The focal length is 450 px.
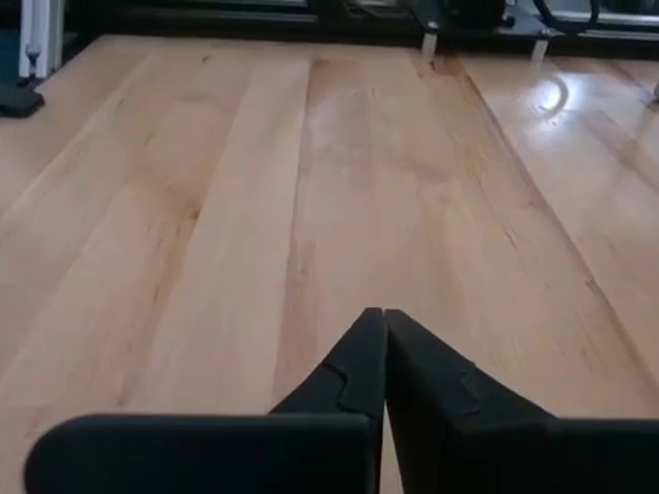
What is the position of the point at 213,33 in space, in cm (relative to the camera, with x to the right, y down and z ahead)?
(-11.0, -20.3, 42.7)

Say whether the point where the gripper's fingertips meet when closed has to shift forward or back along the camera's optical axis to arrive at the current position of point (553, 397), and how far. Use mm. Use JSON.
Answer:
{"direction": "forward", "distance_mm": 42}

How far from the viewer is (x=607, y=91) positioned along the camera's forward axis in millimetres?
366

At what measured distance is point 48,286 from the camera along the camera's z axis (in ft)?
0.60

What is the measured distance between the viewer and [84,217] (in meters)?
0.22

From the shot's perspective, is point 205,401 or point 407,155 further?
point 407,155

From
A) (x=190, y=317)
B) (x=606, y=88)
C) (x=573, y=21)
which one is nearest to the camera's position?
(x=190, y=317)

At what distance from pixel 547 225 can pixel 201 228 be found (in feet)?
0.57

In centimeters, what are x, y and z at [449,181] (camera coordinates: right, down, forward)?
(6.9, -3.7, 25.2)

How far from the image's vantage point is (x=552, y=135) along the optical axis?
11.87 inches

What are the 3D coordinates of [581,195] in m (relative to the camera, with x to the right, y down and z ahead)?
(0.144, -0.029, 0.246)

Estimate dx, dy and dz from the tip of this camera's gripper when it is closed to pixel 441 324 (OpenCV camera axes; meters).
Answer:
(0.029, 0.011, 0.065)

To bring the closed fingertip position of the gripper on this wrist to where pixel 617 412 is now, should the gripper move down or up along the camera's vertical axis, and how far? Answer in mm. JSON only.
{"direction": "down", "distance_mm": 37}

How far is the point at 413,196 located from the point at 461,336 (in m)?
0.09

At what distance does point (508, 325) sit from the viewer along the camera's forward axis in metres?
0.17

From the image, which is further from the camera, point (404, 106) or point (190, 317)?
point (404, 106)

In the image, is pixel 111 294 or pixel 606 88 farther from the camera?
pixel 606 88

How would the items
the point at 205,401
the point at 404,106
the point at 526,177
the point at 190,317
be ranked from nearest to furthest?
the point at 205,401
the point at 190,317
the point at 526,177
the point at 404,106

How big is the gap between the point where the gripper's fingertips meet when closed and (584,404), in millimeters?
90

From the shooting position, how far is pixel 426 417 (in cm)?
6.7

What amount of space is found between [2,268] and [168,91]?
0.19 meters

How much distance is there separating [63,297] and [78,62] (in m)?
0.27

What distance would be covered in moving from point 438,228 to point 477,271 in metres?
0.03

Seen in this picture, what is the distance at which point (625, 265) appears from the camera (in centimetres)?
20.2

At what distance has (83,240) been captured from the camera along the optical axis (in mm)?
206

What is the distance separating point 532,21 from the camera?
1.393 ft

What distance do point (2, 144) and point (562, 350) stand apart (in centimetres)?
31.6
